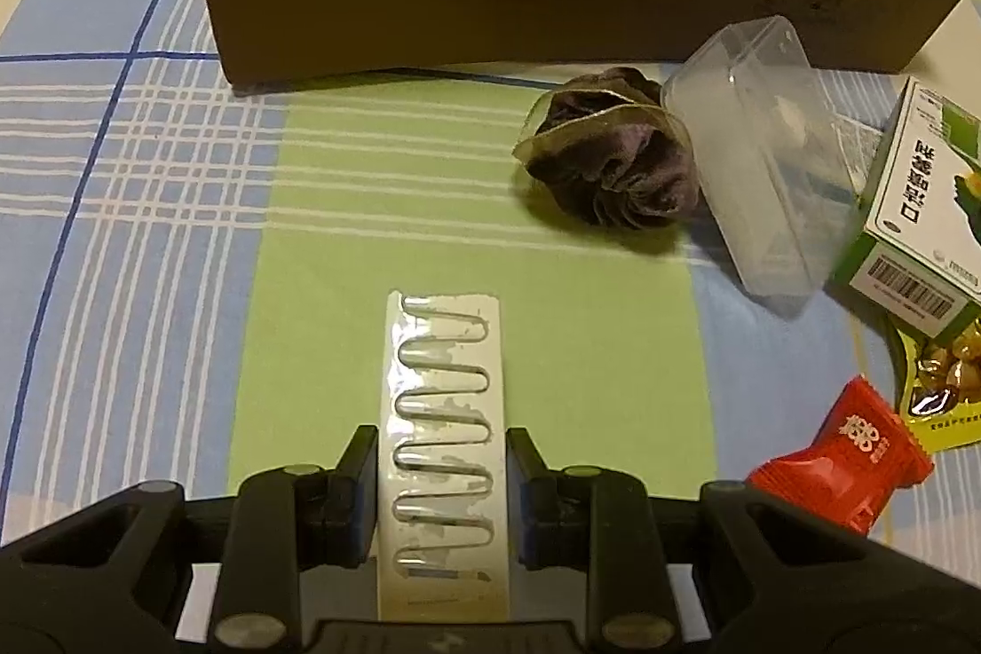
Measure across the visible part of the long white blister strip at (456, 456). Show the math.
True size ≈ 2.6 cm
Opposite edges: (379, 456), (506, 456)
Size in the image = 506 - 379 = 127 px
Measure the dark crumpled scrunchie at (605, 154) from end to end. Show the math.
True size ≈ 5.3 cm
Opposite edges: (565, 83), (649, 227)
Size in the image = √((649 - 565)² + (227 - 83)²) = 167 px
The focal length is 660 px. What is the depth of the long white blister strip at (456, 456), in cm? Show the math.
Depth = focal length × true size / size in the image = 660 × 2.6 / 127 = 13.5 cm
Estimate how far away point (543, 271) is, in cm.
21.4
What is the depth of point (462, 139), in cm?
23.4
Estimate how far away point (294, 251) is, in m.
0.208
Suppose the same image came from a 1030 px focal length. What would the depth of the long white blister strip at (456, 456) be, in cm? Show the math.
Depth = focal length × true size / size in the image = 1030 × 2.6 / 127 = 21.1 cm
